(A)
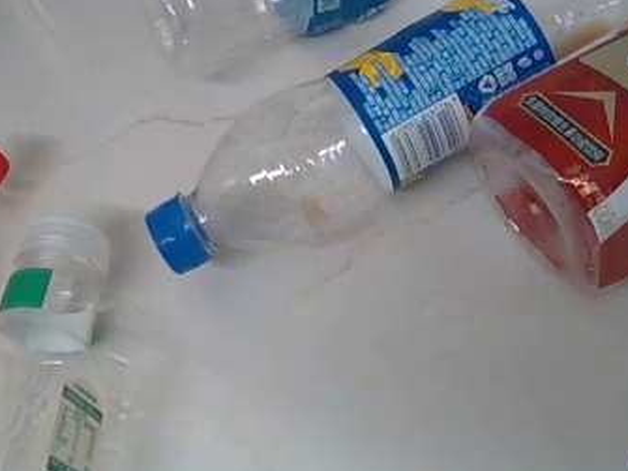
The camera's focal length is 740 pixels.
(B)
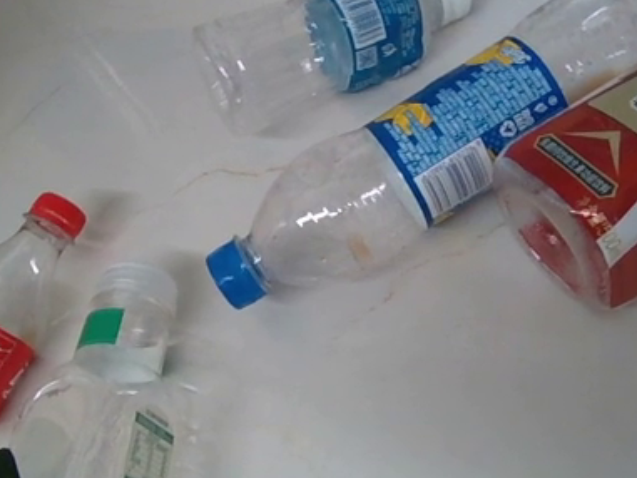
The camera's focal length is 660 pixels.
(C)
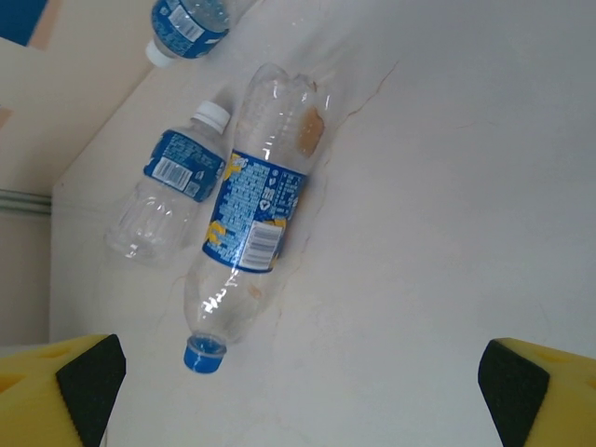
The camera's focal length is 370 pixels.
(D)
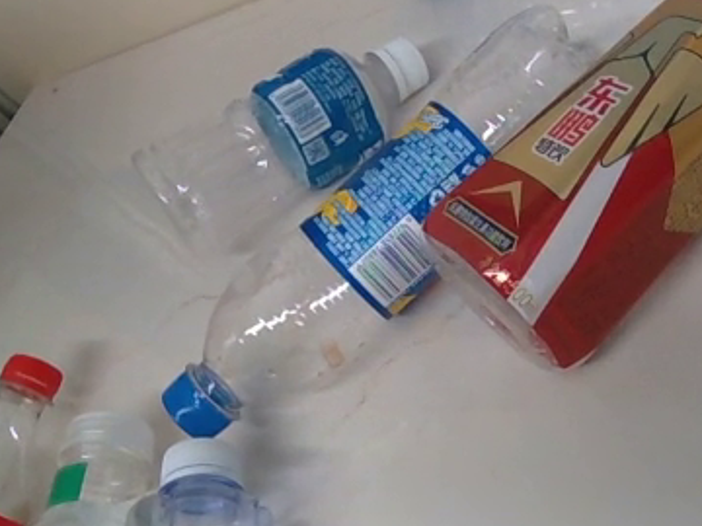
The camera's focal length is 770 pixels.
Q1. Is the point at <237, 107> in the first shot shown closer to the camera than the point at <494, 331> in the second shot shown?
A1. no

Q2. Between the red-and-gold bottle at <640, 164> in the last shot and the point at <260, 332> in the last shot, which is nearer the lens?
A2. the red-and-gold bottle at <640, 164> in the last shot

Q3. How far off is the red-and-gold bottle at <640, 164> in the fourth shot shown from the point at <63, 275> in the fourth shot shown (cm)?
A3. 43.0cm

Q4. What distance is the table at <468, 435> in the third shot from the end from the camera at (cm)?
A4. 25.5cm

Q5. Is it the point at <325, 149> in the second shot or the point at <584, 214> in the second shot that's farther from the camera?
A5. the point at <325, 149> in the second shot

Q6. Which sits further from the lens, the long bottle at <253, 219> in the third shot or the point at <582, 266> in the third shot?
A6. the long bottle at <253, 219> in the third shot

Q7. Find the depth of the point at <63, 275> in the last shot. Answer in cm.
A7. 55.3cm

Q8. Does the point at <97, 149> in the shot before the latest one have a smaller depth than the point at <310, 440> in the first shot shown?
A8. no

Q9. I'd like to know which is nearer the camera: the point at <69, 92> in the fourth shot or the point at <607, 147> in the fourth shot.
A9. the point at <607, 147> in the fourth shot

